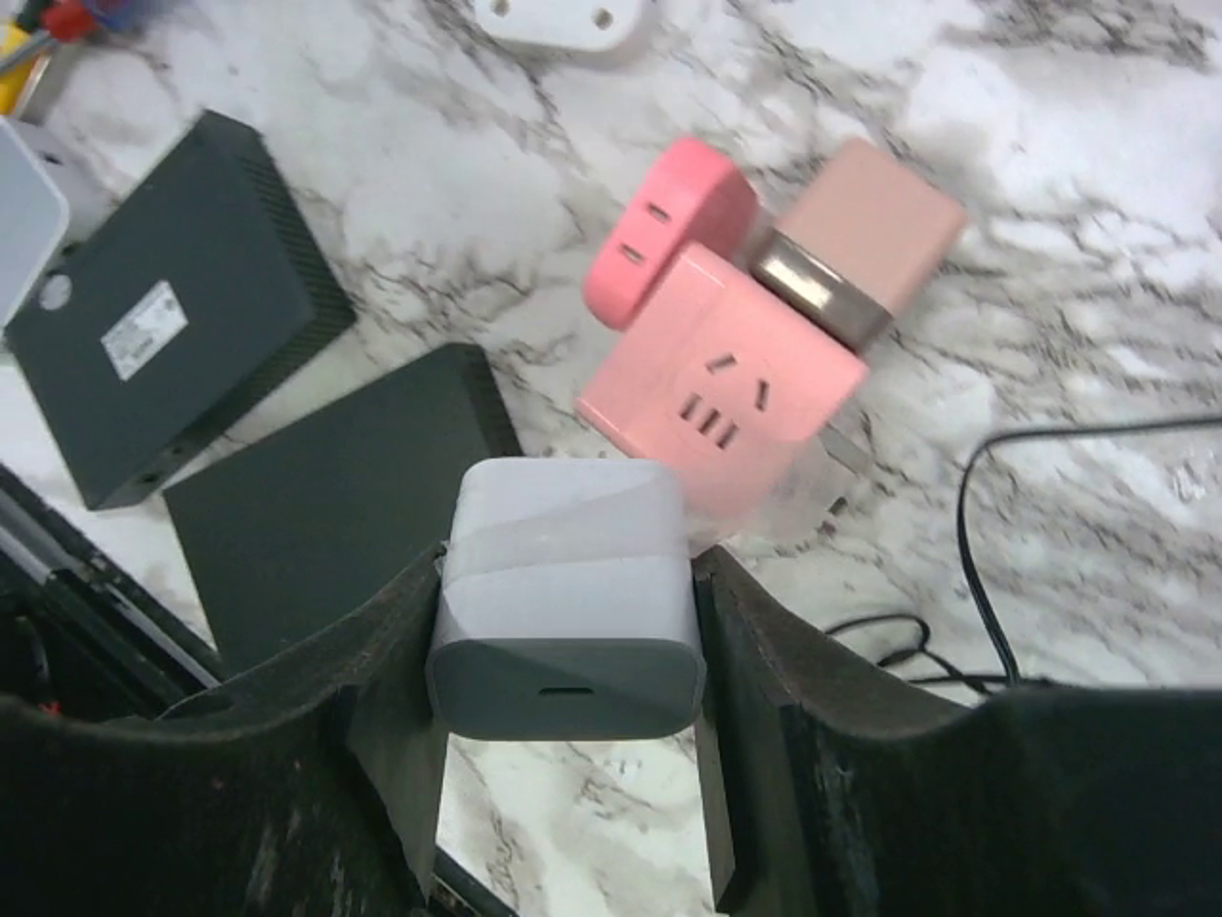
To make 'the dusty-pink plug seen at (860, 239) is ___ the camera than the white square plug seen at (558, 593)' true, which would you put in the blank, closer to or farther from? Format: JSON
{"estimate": "farther from"}
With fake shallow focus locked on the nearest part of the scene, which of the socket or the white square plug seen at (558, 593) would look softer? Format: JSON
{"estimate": "the socket"}
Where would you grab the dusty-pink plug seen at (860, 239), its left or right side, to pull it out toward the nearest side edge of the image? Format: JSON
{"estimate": "right"}
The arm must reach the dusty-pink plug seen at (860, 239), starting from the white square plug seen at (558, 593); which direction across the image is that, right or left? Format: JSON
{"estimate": "right"}
